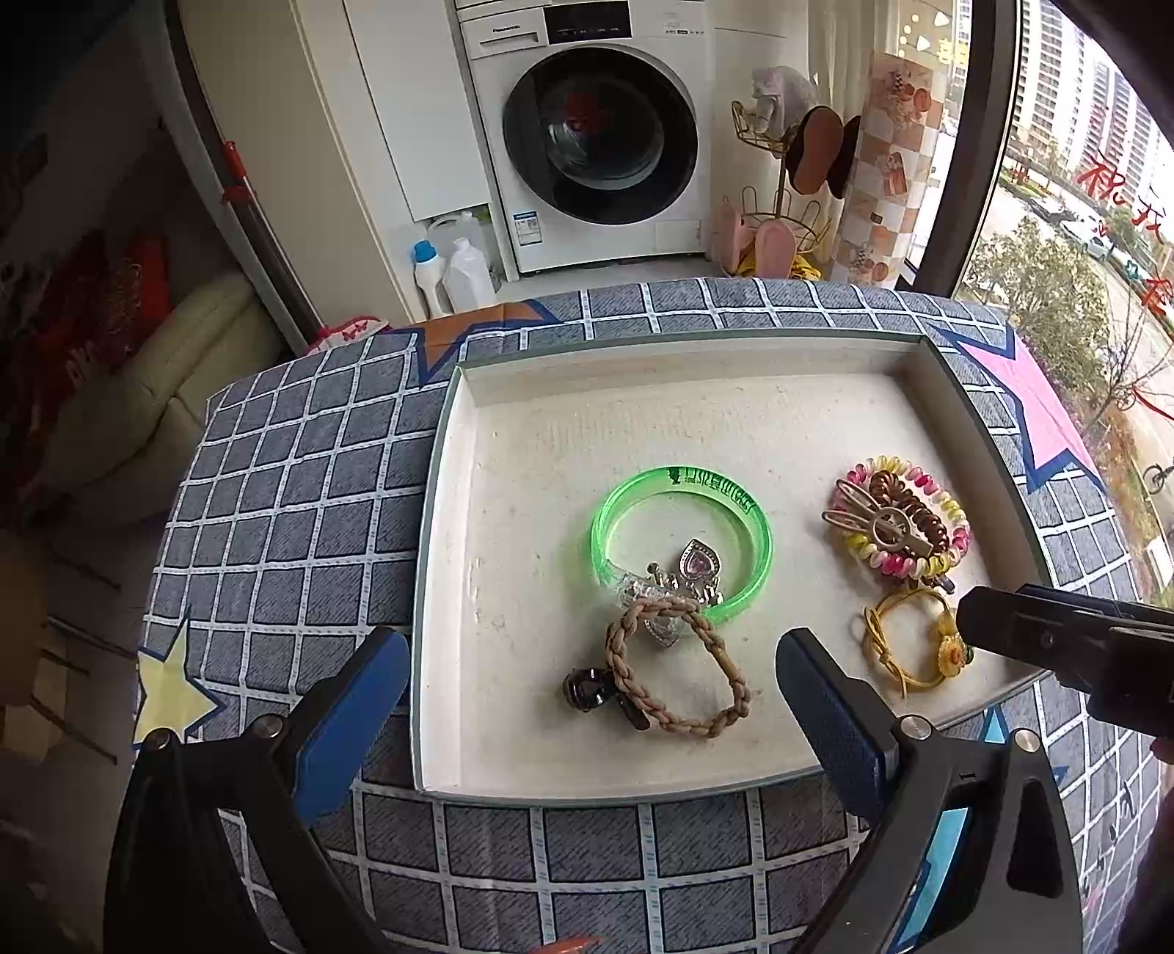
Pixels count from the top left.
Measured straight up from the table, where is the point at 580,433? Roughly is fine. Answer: 0 mm
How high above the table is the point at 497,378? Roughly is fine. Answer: 19 mm
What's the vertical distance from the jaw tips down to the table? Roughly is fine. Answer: 59 mm
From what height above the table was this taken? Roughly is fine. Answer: 189 mm
